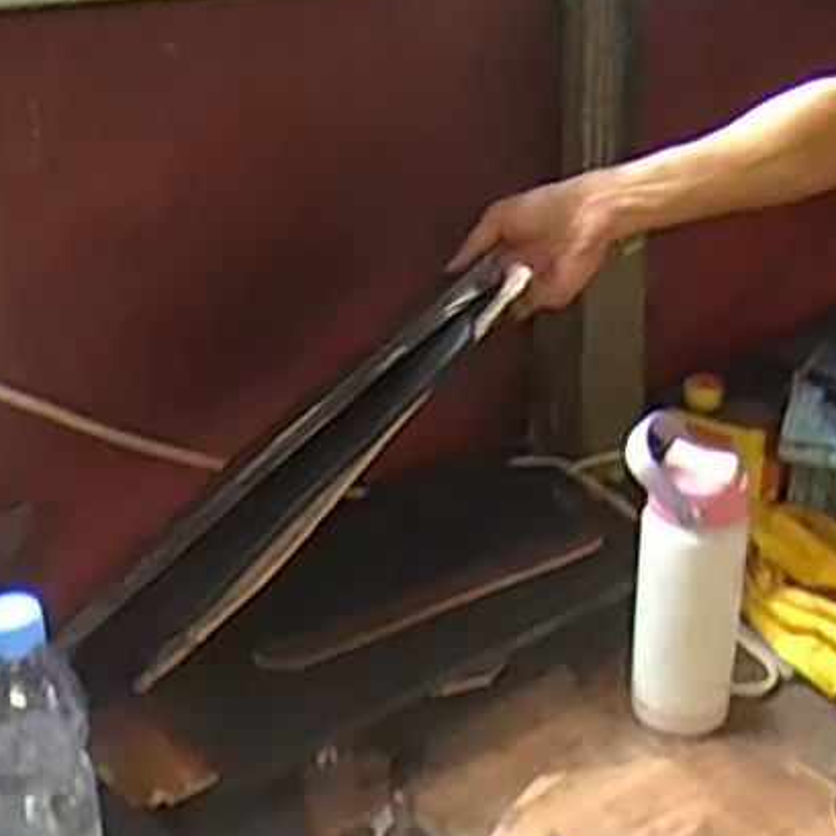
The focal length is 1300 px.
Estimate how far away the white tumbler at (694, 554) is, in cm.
96.2
